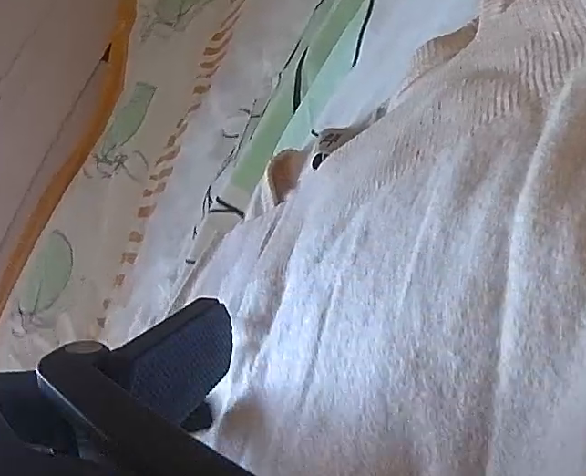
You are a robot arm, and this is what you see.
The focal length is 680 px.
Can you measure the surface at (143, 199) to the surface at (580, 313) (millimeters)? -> around 799 mm
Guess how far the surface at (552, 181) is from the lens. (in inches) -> around 5.5 in
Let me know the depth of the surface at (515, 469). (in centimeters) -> around 12.3 cm
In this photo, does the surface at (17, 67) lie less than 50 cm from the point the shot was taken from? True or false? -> false
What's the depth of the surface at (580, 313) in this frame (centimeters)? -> around 12.0 cm
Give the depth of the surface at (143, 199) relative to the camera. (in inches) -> around 34.5 in
